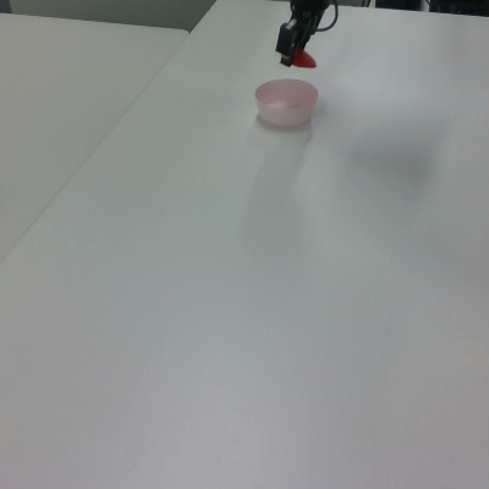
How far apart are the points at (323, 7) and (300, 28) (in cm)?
5.5
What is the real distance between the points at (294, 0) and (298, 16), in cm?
2.9
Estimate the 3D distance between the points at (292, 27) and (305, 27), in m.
0.041
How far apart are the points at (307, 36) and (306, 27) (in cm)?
5.8
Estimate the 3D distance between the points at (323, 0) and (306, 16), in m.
0.046
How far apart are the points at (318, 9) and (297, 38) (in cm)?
6.9
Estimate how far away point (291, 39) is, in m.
1.316
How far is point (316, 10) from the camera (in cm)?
129.9
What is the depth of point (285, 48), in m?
1.345
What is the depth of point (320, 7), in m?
1.298
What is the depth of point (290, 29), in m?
1.303
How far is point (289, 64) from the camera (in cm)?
138.8
